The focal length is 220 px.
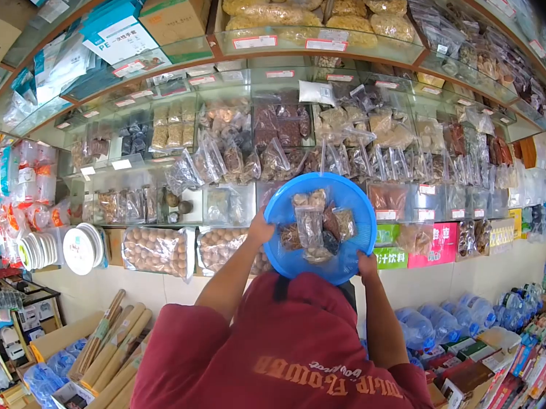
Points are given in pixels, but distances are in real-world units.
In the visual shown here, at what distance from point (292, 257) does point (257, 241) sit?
21.0 cm

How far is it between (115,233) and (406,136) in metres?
1.354

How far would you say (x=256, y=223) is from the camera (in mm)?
643

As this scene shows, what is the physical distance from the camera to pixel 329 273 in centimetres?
69.9

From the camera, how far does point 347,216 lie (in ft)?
2.320

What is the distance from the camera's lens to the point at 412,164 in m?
0.662

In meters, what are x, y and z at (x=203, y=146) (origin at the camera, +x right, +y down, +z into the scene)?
(-0.221, -0.187, 0.676)

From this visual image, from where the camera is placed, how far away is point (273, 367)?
22.0cm

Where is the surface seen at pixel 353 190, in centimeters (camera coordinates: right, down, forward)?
(25.8, -4.6, 68.7)

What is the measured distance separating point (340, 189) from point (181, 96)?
2.237 feet

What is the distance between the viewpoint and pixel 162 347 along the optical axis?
243 millimetres

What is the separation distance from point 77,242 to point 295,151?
3.448 feet

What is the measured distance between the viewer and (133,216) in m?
0.882

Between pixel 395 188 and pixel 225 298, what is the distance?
2.415ft

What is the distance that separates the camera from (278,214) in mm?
730

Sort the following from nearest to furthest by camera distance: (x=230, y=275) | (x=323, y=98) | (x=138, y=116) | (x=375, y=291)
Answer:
(x=230, y=275) < (x=375, y=291) < (x=323, y=98) < (x=138, y=116)

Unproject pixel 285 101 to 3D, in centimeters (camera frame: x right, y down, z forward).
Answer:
(4.9, -36.9, 73.9)

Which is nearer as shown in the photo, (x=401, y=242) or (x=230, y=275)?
(x=230, y=275)

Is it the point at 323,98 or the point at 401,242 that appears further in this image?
the point at 401,242

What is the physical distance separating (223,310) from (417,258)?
32.68 inches

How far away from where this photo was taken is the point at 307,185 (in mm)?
727

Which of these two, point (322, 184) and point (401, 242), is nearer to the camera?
point (322, 184)

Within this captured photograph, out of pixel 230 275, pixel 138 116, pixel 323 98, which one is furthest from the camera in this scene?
pixel 138 116
